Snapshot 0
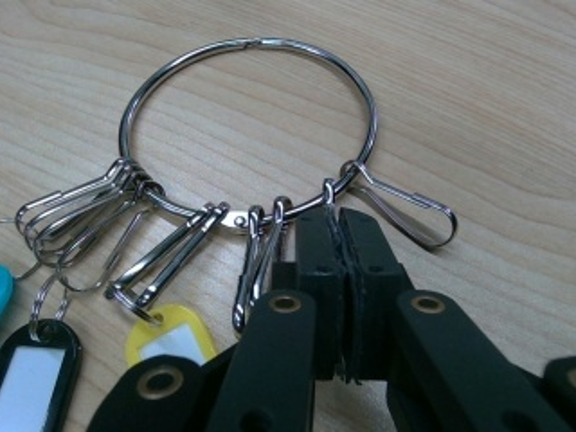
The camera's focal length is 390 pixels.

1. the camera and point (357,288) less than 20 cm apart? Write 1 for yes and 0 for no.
1
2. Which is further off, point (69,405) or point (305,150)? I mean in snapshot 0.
point (305,150)
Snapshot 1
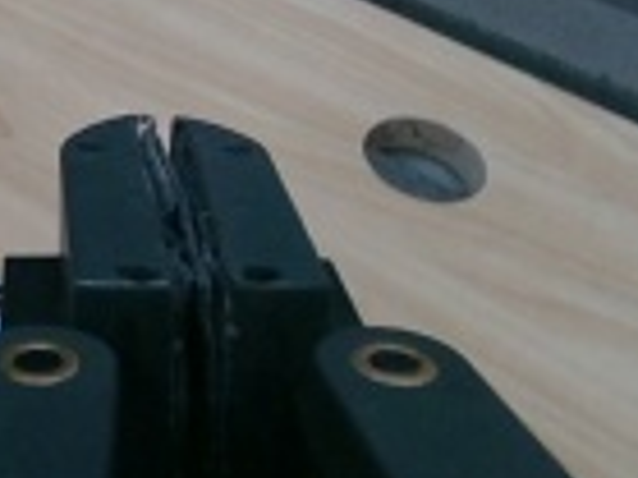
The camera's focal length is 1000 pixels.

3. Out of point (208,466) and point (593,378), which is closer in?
point (208,466)
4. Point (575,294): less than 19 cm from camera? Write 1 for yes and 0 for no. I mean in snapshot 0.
1
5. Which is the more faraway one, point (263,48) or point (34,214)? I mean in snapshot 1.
point (263,48)
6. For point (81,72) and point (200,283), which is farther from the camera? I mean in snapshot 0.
point (81,72)
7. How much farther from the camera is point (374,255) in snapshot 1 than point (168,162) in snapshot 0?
25.1 cm
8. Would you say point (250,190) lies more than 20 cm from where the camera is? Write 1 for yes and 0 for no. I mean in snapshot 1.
0
